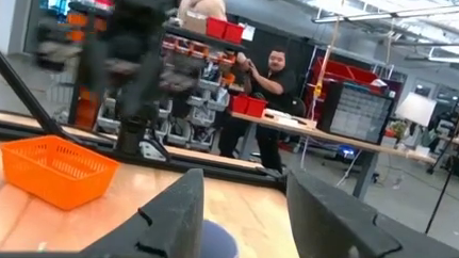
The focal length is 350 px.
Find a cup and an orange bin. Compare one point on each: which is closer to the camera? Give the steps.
Cup: at (219, 253), depth ≈ 34.2 cm
Orange bin: at (51, 155), depth ≈ 58.8 cm
Compare the depths: 34.2 < 58.8
Answer: cup
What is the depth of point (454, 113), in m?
4.578
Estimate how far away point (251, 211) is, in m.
0.653
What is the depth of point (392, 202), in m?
3.845
